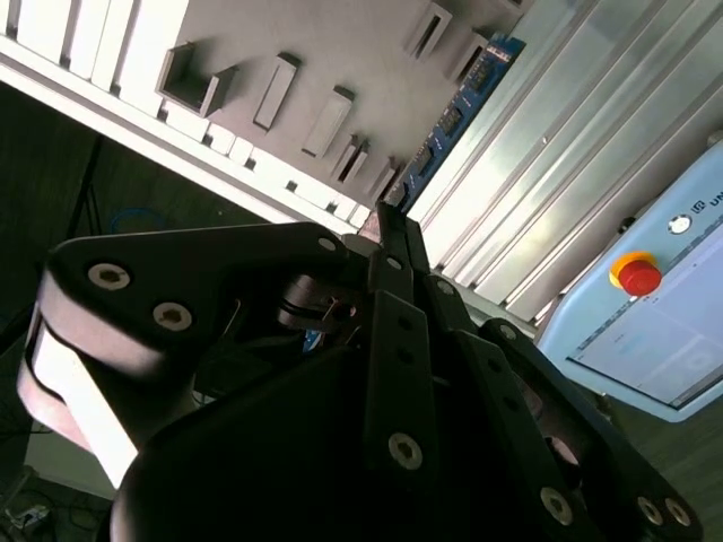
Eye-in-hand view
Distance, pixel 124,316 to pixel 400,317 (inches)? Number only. 2.1
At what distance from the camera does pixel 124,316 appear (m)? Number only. 0.069
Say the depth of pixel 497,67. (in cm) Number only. 15.2
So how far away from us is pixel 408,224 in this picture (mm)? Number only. 158
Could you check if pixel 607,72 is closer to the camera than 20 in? Yes
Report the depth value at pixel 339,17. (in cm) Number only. 31.6
